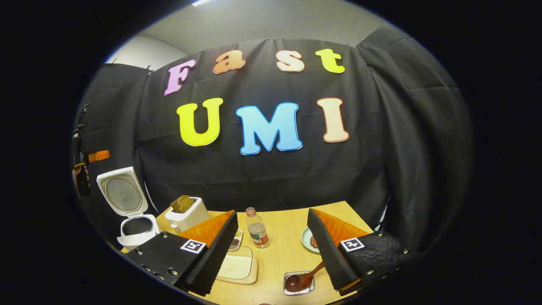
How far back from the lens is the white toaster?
41.0 centimeters
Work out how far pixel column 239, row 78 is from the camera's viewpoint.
70.1 centimeters
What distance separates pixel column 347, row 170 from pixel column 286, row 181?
37.7 centimeters
